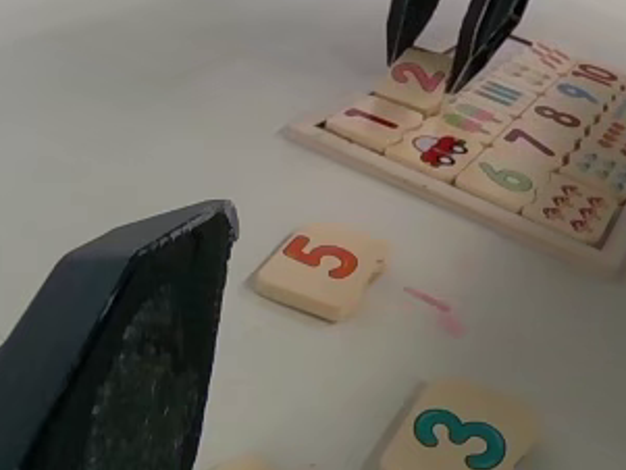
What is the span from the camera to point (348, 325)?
218 millimetres

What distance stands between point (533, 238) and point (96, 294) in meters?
0.210

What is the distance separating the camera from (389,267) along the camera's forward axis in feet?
0.791

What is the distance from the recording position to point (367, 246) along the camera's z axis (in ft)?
0.805

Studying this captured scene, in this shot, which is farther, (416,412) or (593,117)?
(593,117)

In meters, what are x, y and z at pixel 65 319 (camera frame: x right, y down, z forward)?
(-0.020, 0.007, 0.071)

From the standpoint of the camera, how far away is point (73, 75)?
0.310 meters

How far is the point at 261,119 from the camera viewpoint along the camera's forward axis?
0.304 meters

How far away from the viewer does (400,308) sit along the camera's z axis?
226mm

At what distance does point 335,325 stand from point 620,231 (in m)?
0.119

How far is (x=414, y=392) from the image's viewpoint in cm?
20.1

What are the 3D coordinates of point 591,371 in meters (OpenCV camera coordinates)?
(0.074, 0.037, 0.215)

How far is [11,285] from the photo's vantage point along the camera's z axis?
0.693 feet

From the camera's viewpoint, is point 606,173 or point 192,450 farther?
point 606,173

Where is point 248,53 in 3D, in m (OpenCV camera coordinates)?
(-0.028, -0.078, 0.352)

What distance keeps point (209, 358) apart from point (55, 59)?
248 millimetres

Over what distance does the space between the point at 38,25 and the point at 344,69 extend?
0.411 ft

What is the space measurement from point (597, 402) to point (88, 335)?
0.167m

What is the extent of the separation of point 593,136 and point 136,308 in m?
0.293

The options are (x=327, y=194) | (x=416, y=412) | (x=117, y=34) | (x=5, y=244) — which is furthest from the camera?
(x=117, y=34)

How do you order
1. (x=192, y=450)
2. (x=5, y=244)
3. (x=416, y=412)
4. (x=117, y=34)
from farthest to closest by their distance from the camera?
(x=117, y=34)
(x=5, y=244)
(x=416, y=412)
(x=192, y=450)

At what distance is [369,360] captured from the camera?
20.7 cm

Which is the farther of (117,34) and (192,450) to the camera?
(117,34)
